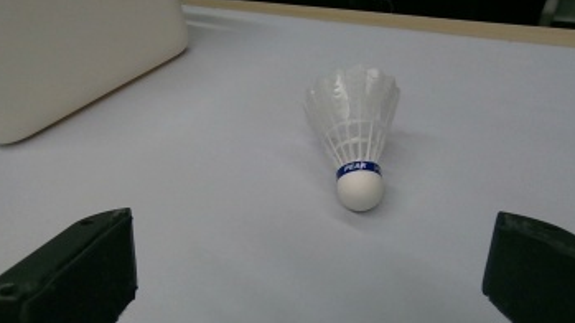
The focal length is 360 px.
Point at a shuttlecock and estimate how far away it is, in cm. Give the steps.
Location: (351, 98)
Endpoints: (337, 187), (357, 67)
Size in pixels = √((357 − 337)² + (187 − 67)²) = 122 px
Real size ≈ 7.3 cm
Depth = focal length × real size ÷ size in pixels = 360 × 7.3 ÷ 122 = 21.5 cm
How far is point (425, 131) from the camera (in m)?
0.243
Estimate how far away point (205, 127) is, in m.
0.294
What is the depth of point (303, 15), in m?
0.445
